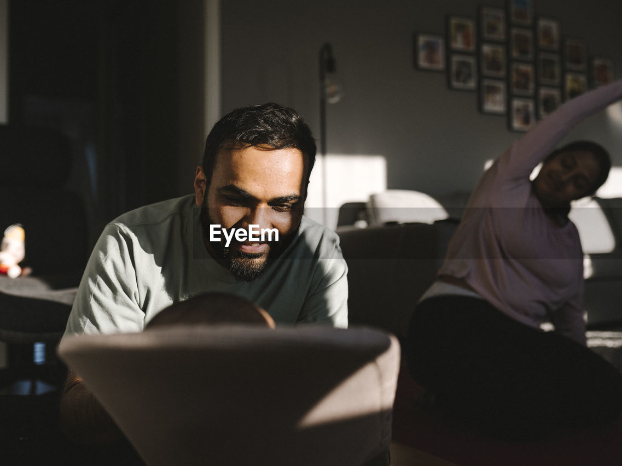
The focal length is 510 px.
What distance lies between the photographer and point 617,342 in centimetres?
227

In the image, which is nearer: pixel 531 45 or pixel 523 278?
pixel 523 278

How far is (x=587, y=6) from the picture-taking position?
13.2ft

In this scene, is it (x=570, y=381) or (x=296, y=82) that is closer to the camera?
(x=570, y=381)

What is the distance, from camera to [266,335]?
31cm

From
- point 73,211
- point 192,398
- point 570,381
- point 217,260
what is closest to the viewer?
point 192,398

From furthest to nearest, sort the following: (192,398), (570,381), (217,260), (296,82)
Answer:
(296,82)
(570,381)
(217,260)
(192,398)

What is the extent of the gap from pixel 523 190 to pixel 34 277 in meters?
1.55

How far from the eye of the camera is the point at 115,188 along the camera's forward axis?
3.62 meters

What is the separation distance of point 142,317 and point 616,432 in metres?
1.21

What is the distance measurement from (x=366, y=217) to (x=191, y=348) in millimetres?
2447

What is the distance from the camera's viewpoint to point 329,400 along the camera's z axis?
353 mm

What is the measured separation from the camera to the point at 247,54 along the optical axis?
2945mm

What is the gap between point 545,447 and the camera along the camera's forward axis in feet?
3.77

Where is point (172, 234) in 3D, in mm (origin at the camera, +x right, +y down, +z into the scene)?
(-159, 2, 584)

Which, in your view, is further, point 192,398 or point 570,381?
point 570,381

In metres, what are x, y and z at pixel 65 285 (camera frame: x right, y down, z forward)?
(-0.79, 0.17, 1.65)

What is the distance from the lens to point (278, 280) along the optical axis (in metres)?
0.56

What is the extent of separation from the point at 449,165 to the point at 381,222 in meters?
1.21

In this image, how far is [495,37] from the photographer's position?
3.71 metres

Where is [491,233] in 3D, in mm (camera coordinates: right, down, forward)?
(423, 1, 1219)

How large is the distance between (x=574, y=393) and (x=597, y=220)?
2.54 m

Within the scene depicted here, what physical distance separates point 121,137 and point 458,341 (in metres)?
3.09
